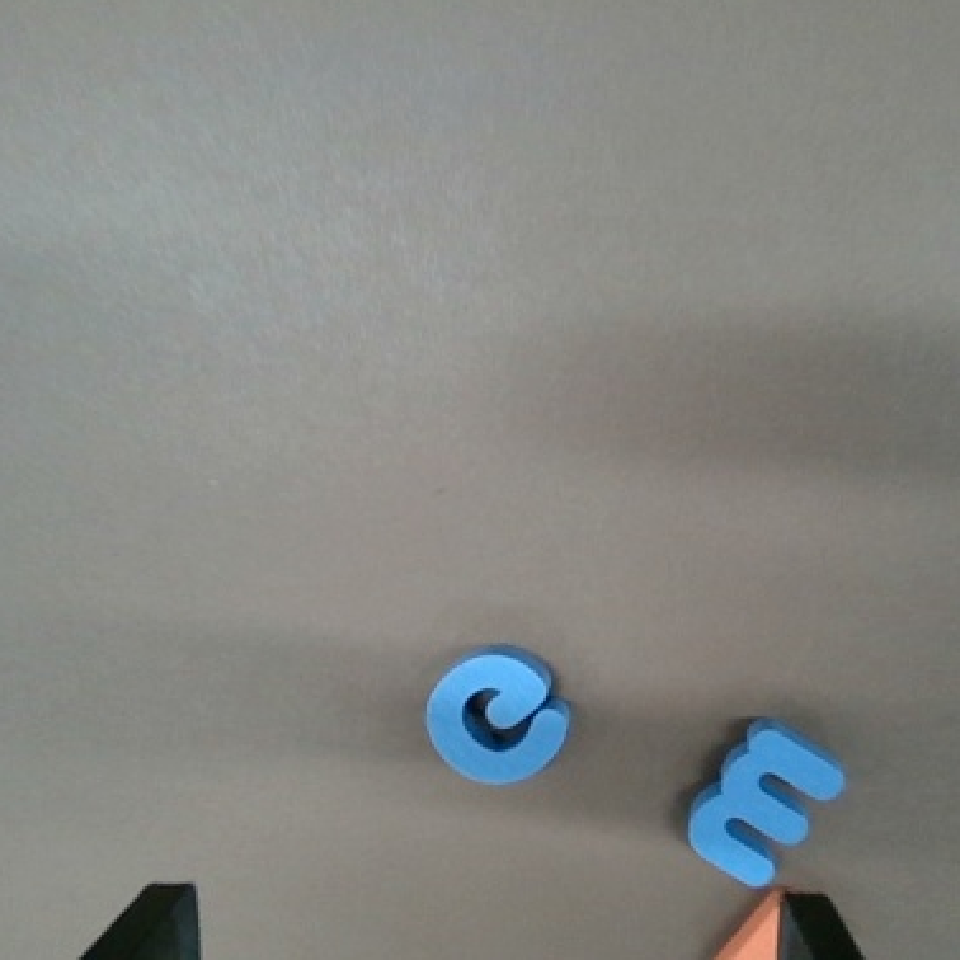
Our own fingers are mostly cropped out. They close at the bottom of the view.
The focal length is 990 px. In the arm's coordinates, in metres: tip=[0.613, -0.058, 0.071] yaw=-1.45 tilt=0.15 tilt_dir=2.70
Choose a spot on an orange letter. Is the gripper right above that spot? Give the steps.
Orange letter: pixel (750, 958)
Spot straight below the gripper: (531, 764)
Offset right in the image ~ 0.052 m
Offset up in the image ~ -0.050 m
Image right, in the arm's axes = (cos(yaw), sin(yaw)) = (cos(-1.45), sin(-1.45)) = (0.121, -0.993)
Image up, in the arm's axes = (-sin(yaw), cos(yaw)) = (0.993, 0.121)
Move = offset right * image right + offset up * image up = 0.052 * (0.121, -0.993) + (-0.050) * (0.993, 0.121) = (-0.043, -0.058) m
New position = tip + move = (0.613, -0.058) + (-0.043, -0.058) = (0.570, -0.116) m
Distance to move = sqrt((-0.043)**2 + (-0.058)**2) = 0.072 m
Lined up (within 0.02 m)? 0.072 >= 0.02, so no
